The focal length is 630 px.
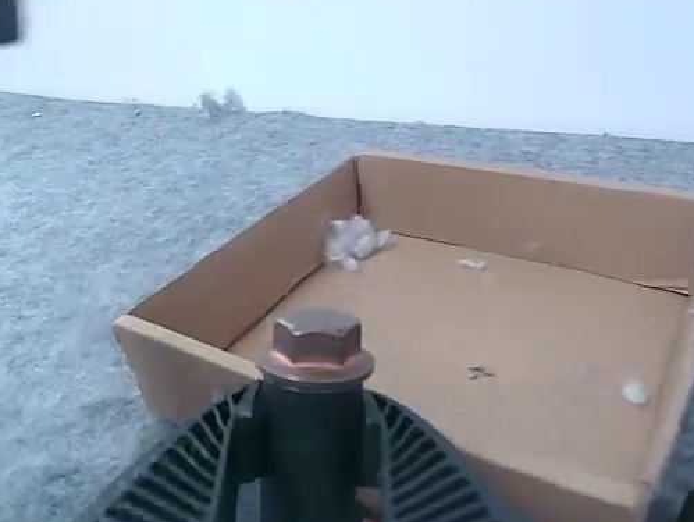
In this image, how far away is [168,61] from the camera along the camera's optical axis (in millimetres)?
493

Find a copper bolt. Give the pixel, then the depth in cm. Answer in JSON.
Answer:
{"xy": [316, 343], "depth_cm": 10.7}

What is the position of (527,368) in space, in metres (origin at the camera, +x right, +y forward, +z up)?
(0.063, 0.223, -0.038)

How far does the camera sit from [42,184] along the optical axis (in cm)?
40.6

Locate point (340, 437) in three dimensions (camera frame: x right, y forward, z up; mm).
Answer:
(-1, 108, -30)

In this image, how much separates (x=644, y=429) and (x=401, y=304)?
101 mm

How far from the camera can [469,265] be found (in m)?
0.278

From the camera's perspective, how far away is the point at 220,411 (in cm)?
10.9

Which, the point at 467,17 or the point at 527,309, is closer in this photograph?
the point at 527,309

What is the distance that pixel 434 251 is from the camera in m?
0.290

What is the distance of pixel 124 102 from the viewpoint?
537 millimetres

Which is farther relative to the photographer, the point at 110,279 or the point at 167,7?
the point at 167,7

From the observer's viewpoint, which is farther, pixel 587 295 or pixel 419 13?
pixel 419 13

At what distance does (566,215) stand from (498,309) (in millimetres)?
49

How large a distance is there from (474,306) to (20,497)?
175 millimetres

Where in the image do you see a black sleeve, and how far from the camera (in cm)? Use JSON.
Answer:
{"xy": [308, 455], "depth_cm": 10.8}

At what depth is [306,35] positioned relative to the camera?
1.425ft

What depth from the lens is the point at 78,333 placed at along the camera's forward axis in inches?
10.51

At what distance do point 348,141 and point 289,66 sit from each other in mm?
82
